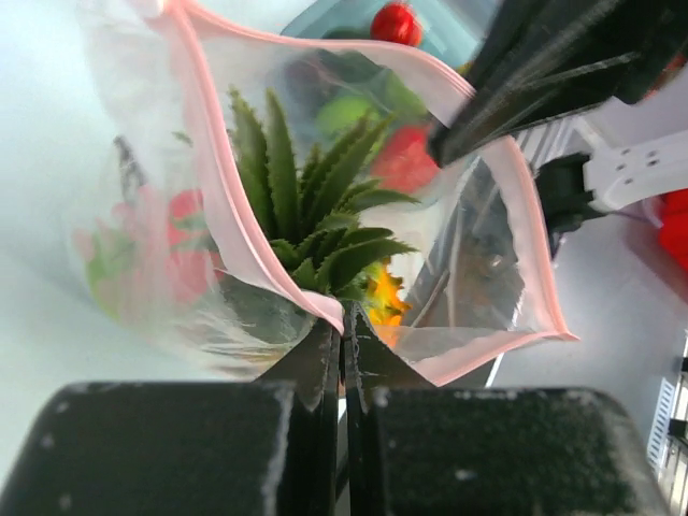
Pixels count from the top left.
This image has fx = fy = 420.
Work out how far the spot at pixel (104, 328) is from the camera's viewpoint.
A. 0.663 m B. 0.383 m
B

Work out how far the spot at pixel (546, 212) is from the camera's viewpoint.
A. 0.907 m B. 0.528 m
B

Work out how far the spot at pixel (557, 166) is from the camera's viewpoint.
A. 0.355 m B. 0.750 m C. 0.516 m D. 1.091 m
C

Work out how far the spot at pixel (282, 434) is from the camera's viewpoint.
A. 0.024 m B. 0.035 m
B

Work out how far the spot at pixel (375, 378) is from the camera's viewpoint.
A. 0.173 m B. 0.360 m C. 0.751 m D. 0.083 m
D

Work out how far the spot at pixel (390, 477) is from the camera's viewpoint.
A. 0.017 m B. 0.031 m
B

